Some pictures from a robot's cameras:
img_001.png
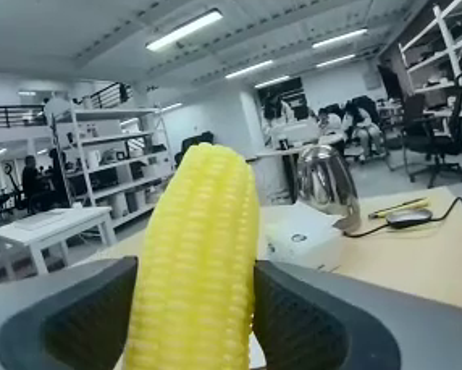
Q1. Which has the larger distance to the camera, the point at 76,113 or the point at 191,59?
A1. point at 191,59

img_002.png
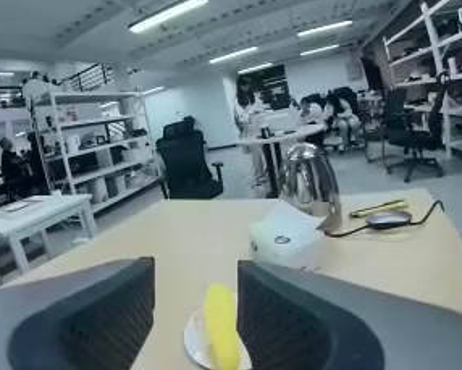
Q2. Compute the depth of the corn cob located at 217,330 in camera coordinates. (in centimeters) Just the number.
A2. 32

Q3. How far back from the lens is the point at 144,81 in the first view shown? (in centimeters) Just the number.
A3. 447

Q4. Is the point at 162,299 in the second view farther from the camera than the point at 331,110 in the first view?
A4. Nope

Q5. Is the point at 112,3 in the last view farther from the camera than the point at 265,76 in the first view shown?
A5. Nope

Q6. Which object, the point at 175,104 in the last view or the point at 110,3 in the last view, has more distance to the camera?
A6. point at 175,104 in the last view

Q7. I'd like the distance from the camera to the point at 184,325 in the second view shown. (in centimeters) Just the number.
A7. 39

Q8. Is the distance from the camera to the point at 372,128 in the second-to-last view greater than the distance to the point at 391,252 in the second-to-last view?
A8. Yep

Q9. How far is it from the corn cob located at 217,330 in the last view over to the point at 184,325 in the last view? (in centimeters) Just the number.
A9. 9

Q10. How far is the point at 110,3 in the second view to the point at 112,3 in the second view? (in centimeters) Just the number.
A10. 2

